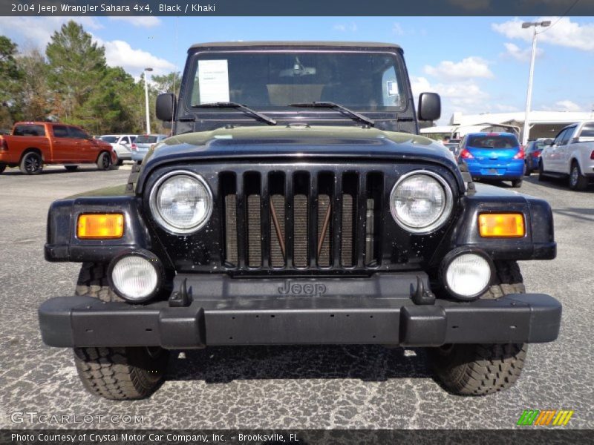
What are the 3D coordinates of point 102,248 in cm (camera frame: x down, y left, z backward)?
(11, 83, -186)

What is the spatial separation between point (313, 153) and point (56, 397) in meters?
1.87

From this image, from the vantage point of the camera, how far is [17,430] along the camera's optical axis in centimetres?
203

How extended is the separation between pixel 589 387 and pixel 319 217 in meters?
1.82

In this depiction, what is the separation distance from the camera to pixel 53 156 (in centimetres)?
1544

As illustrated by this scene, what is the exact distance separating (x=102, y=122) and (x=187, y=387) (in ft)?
158

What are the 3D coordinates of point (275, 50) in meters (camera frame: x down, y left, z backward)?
(-1.25, 0.15, -3.16)

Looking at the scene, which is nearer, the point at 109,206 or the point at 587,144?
the point at 109,206

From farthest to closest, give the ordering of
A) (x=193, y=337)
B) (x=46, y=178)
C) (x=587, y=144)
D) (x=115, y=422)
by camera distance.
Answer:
(x=46, y=178) > (x=587, y=144) > (x=115, y=422) > (x=193, y=337)

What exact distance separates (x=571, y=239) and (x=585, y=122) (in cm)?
673

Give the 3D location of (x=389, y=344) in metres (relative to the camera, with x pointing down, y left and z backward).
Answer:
(0.51, -0.39, -1.82)

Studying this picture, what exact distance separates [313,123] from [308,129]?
46 cm

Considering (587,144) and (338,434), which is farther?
(587,144)

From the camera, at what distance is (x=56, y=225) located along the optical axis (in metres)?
1.89

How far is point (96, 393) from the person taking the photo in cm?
219

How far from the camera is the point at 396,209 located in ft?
6.23

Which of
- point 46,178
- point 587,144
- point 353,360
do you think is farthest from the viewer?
point 46,178

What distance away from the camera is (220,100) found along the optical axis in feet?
10.0

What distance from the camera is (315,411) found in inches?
86.2

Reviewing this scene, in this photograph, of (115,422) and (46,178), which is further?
(46,178)

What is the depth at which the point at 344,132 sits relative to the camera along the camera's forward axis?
2.37 metres

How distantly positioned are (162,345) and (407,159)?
1282mm

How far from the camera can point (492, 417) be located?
2.13m
